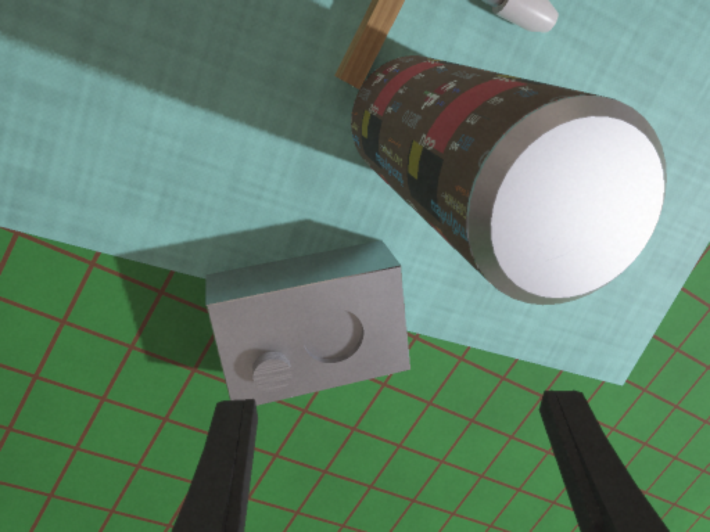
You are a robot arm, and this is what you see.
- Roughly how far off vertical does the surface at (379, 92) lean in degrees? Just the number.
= 0
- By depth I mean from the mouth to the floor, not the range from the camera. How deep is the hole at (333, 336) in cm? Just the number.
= 0.4
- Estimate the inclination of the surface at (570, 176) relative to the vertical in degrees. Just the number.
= 90
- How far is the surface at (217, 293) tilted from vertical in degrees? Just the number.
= 0
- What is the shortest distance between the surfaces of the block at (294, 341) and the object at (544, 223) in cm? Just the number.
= 3.1
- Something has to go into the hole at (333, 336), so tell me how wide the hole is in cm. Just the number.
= 2.7
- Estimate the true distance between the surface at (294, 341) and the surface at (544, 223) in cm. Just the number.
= 14.2
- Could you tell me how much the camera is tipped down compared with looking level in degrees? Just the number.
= 63
